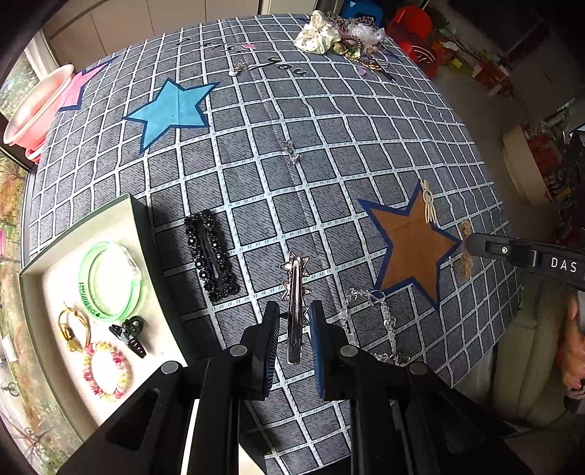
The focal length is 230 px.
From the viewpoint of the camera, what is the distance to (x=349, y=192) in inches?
9.04

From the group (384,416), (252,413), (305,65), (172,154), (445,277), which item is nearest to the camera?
(384,416)

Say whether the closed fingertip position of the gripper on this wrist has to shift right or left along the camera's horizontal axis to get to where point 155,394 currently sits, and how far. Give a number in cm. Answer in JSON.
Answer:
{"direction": "left", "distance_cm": 4.7}

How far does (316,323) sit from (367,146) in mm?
232

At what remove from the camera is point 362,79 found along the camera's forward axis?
10.83 inches

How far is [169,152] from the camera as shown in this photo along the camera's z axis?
200 millimetres

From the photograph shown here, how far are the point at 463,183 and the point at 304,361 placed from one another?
34.5 cm

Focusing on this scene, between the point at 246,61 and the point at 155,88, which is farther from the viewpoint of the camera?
the point at 246,61

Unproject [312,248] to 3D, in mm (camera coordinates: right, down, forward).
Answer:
(17, -1, 211)

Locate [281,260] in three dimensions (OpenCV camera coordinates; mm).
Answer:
(-12, 10, 205)

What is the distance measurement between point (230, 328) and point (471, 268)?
0.317 m

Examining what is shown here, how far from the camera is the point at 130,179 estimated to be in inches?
7.45

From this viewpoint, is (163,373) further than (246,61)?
No

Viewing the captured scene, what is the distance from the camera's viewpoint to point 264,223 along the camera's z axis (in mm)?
208

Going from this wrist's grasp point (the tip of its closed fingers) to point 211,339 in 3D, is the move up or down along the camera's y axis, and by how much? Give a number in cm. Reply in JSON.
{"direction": "down", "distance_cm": 4.6}

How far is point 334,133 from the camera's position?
242mm

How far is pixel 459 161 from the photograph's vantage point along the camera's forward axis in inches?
11.33

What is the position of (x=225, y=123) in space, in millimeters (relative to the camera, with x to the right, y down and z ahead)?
(-79, -143, 219)

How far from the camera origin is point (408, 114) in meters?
0.278

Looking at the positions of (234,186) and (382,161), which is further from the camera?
(382,161)

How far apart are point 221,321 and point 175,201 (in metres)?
0.124

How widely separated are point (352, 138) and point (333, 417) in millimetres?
318

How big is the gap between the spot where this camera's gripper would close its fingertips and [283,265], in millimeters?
26

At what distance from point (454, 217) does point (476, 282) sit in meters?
0.103

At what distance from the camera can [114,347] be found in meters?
0.154

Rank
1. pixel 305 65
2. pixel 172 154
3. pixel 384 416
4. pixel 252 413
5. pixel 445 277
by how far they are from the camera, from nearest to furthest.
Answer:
pixel 384 416, pixel 252 413, pixel 172 154, pixel 445 277, pixel 305 65

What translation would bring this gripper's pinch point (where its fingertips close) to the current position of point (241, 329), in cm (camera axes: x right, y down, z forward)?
(-4.7, 3.7, 5.8)
